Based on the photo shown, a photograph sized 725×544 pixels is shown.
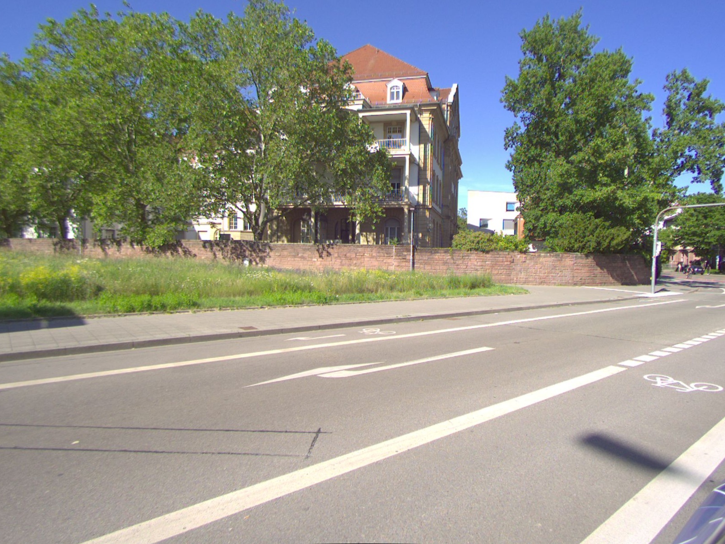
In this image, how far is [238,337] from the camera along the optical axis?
9217 mm

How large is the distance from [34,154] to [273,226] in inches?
809

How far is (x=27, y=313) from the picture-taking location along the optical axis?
379 inches

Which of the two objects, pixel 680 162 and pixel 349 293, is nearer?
pixel 349 293

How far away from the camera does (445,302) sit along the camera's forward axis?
53.0 feet

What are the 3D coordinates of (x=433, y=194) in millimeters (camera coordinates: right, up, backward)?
(7323, 7583, -45755)

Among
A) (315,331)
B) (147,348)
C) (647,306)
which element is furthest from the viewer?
(647,306)

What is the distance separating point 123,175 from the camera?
35452mm

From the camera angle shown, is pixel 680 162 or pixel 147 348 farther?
pixel 680 162

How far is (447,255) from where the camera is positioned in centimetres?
2990

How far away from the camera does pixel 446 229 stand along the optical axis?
2075 inches

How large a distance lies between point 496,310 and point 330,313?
6.11 metres

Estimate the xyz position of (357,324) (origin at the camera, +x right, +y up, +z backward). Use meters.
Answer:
(-0.12, -1.26, -11.34)

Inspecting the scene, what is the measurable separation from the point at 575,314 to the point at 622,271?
23527mm

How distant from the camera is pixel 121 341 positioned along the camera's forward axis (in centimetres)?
796

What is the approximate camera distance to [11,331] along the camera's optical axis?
8.35 m

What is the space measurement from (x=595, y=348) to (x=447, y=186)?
46.1 metres

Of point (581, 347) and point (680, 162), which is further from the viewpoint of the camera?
point (680, 162)

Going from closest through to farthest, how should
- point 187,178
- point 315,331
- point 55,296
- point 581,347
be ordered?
point 581,347 → point 315,331 → point 55,296 → point 187,178

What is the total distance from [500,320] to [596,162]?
25.5m

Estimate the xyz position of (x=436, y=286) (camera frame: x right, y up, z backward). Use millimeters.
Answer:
(3344, -634, -20373)

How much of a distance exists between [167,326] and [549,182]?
3501cm

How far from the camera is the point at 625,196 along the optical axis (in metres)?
30.0
